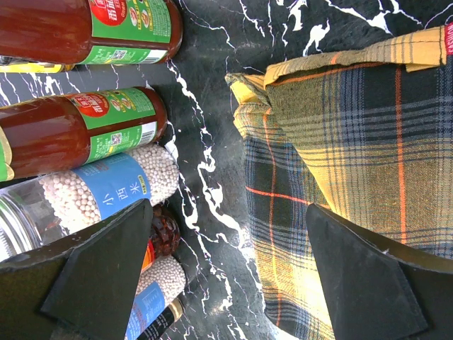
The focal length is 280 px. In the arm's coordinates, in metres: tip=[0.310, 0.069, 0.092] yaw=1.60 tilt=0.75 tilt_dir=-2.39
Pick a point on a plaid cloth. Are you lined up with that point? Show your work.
Plaid cloth: pixel (347, 131)
Going straight down, the gripper lands at: (271, 176)
Gap right in the picture ~ 0.051 m
Gap up in the picture ~ 0.042 m
Picture right, in the arm's axes = (cos(yaw), sin(yaw)) = (cos(1.60), sin(1.60)) = (-0.029, 1.000)
Picture up, in the arm's axes = (-sin(yaw), cos(yaw)) = (-1.000, -0.029)
Move = gap right * picture right + gap up * picture up = 0.051 * (-0.029, 1.000) + 0.042 * (-1.000, -0.029) = (-0.043, 0.050) m
Goal = tip + move = (0.310, 0.069) + (-0.043, 0.050) = (0.267, 0.119) m
Distance to move = sqrt((-0.043)**2 + 0.050**2) = 0.066 m
Lined up (within 0.02 m)? 0.066 >= 0.02, so no
